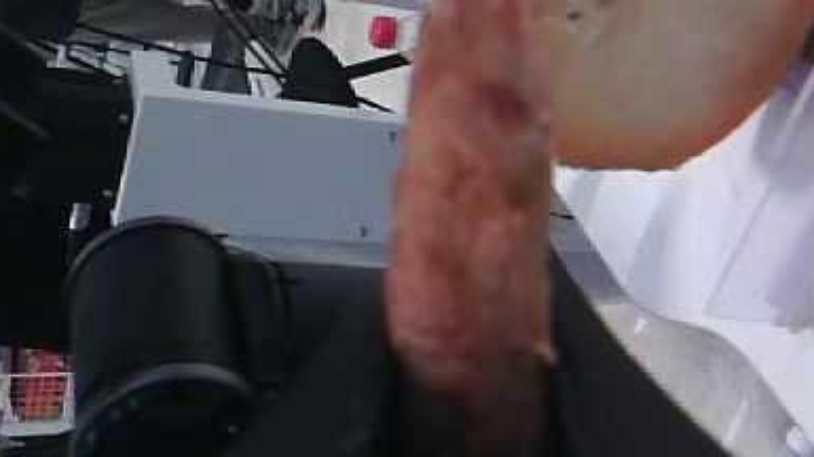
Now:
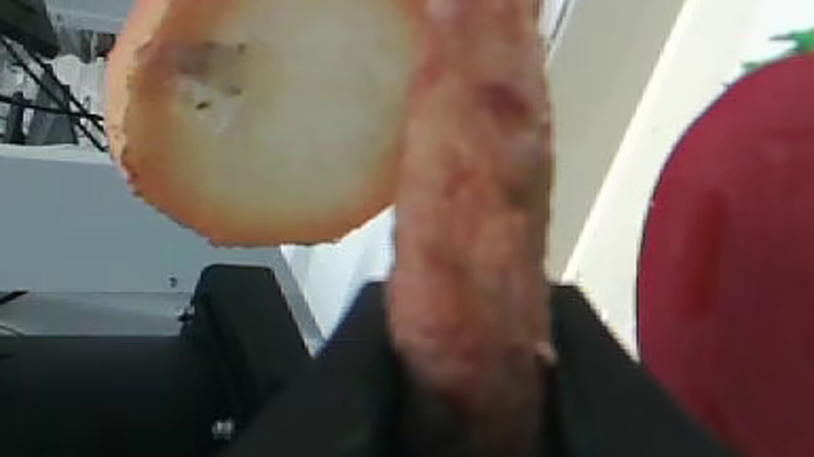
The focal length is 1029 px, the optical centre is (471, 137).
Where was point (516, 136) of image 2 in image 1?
moved
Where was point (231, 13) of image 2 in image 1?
out of view
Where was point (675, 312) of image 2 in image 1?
out of view
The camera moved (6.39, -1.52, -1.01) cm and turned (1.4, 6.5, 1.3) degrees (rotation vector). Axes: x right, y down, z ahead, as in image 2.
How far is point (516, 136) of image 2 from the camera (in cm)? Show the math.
In image 1: it moved, so can't triangulate
Estimated depth ≈ 9.4 cm
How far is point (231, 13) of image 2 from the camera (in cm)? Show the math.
In image 1: out of view, so can't triangulate
Estimated depth ≈ 25.3 cm
